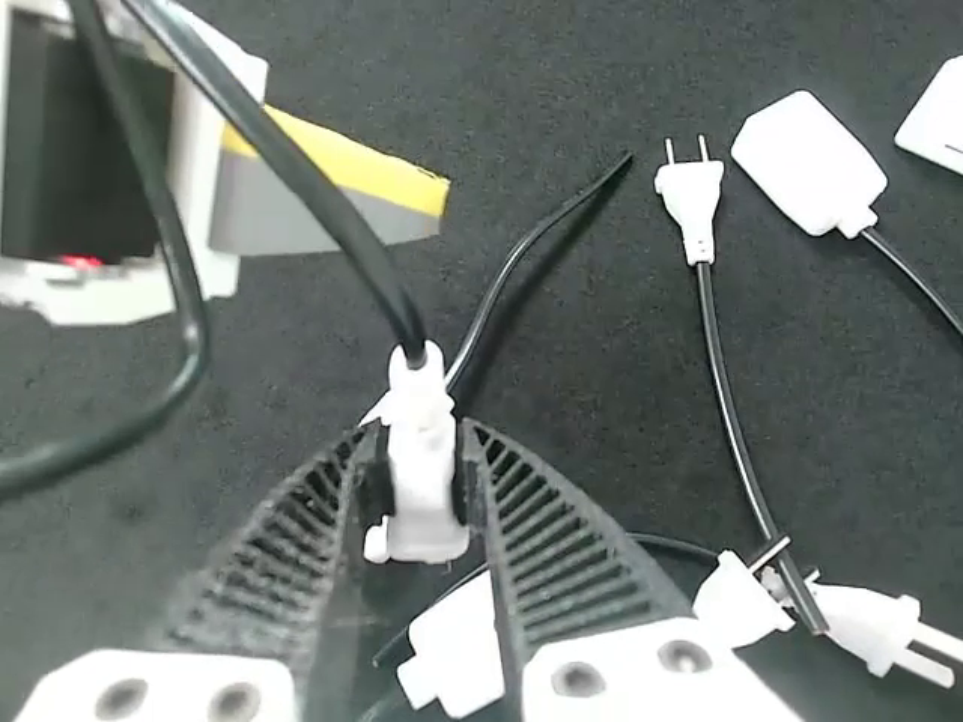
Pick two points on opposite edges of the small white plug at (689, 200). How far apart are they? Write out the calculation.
Actual span ~ 2.1 cm
Edge pixels: (662, 197), (717, 203)
Apparent span = sqrt((717 - 662)**2 + (203 - 197)**2) = 55 px
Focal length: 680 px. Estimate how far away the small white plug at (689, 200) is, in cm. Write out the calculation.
Distance from the camera = focal length * actual span / apparent span = 680 * 2.1 / 55 = 26.0 cm
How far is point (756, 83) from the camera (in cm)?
28.9
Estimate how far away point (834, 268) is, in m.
0.249
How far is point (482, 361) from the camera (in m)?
0.244
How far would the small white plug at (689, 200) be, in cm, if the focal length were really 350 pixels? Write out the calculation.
Distance from the camera = focal length * actual span / apparent span = 350 * 2.1 / 55 = 13.4 cm
